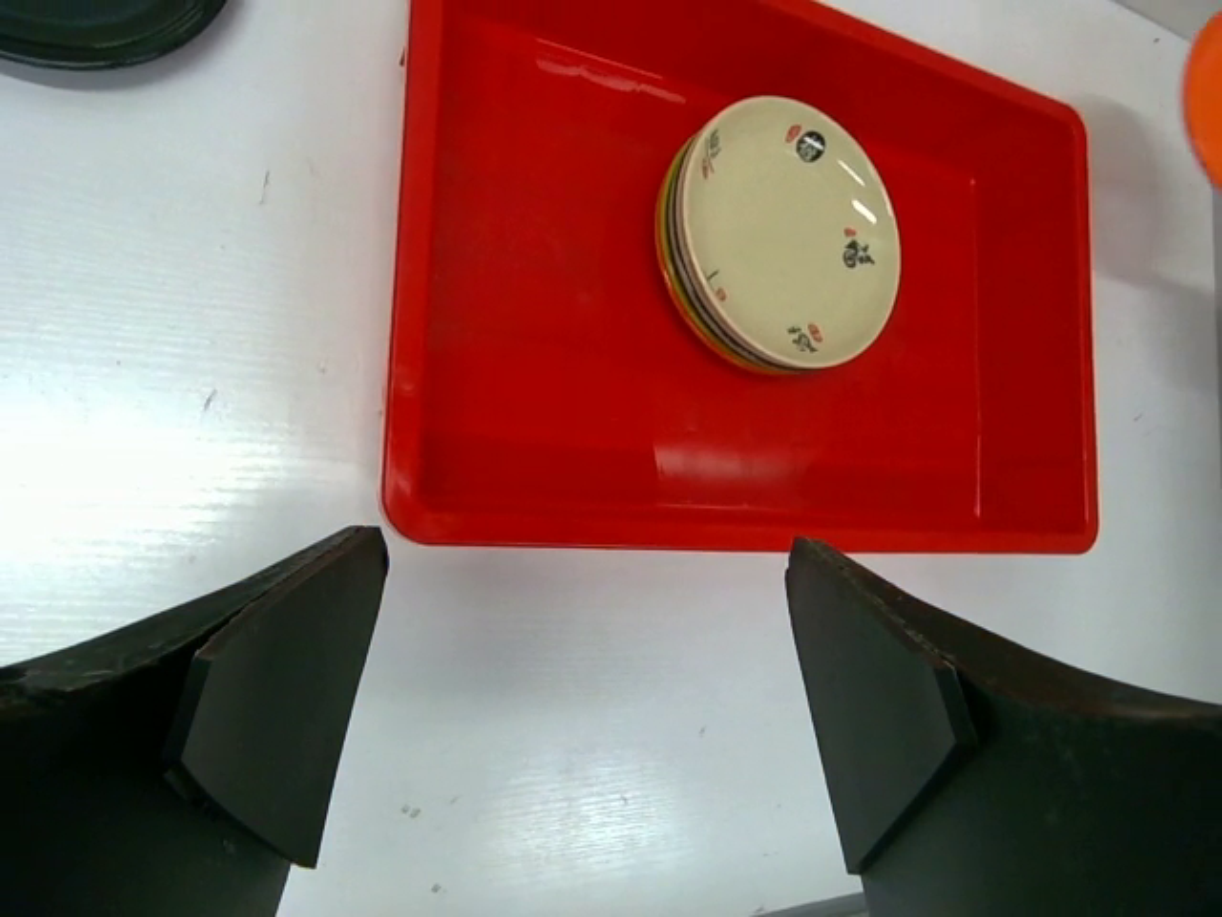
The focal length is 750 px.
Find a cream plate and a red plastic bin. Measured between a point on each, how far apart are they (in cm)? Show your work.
Cream plate: at (787, 218), depth ≈ 43.1 cm
Red plastic bin: at (562, 415), depth ≈ 39.6 cm
Gap across the image ≈ 17.2 cm
Depth gap = 43.1 - 39.6 = 3.5 cm
Straight-line distance = √(gap across the image² + depth gap²) = √(17.2² + 3.5²) = 17.6 cm
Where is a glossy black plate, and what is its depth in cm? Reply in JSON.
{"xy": [44, 33], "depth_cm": 30.1}
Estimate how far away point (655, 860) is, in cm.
40.8
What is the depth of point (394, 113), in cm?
37.0
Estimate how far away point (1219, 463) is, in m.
0.670
